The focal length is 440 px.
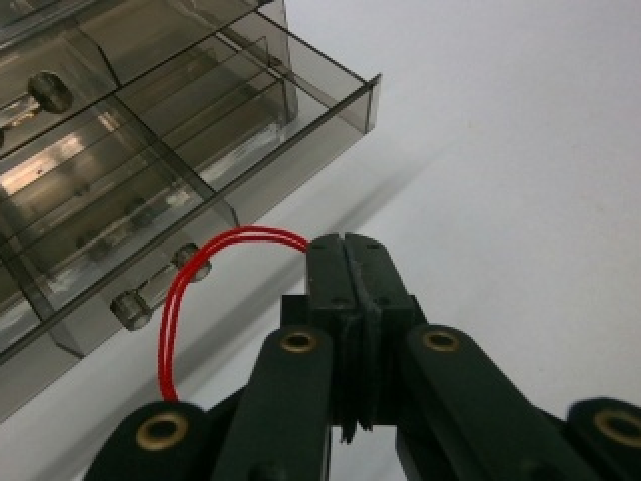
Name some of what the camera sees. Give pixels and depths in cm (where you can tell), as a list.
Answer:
- small clear drawer handle (161, 287)
- box (103, 169): 18.6 cm

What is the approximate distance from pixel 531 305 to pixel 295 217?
116 millimetres

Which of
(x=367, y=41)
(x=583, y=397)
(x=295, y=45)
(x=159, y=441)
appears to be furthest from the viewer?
(x=367, y=41)

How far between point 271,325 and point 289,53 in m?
0.12

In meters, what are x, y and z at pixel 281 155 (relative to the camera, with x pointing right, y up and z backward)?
(-0.014, 0.031, -0.157)

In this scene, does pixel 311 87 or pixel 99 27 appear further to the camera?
pixel 311 87

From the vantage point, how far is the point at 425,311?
0.628ft

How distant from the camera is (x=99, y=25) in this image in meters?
0.14

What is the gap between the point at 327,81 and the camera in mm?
191

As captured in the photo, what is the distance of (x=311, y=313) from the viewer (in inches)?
3.17

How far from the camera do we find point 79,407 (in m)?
0.17

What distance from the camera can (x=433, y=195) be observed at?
223 mm

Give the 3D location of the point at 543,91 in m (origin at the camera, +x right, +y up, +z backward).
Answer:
(0.132, 0.088, -0.260)

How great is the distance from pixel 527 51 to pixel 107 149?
25.7 centimetres

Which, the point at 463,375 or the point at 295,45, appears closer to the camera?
the point at 463,375

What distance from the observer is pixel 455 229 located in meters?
0.21

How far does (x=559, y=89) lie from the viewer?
261 mm

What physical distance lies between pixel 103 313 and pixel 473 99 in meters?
0.23
